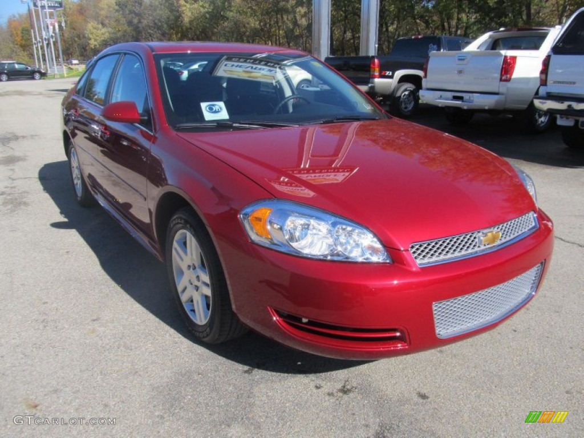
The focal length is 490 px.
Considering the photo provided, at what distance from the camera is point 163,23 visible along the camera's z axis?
34.4 m

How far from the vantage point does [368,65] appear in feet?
36.8

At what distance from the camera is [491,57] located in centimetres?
806

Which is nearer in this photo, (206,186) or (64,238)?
(206,186)

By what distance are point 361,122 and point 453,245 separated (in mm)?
1478

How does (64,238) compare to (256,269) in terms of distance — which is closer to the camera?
(256,269)

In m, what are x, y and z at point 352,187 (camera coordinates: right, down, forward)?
(0.28, -0.15, 2.31)

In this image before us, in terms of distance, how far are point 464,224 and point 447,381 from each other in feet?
2.69

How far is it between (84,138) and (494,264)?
3689mm

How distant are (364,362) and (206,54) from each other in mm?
2367

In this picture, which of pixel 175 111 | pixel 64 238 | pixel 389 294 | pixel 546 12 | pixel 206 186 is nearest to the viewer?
pixel 389 294

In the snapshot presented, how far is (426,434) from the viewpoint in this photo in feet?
6.93

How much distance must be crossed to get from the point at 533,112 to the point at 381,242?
7.78 metres

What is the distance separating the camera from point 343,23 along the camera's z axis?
22828mm

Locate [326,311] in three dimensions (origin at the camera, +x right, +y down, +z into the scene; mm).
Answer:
(144, 384, 2059)

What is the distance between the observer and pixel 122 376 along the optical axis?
2514 millimetres

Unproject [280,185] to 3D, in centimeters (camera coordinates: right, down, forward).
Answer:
(-5, -16, 228)

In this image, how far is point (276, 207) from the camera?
2.17 meters

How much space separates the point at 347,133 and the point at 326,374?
57.5 inches

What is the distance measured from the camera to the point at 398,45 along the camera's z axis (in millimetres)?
12641

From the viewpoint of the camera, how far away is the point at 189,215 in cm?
261

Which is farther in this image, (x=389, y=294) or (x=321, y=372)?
(x=321, y=372)

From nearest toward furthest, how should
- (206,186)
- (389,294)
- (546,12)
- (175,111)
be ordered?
(389,294)
(206,186)
(175,111)
(546,12)
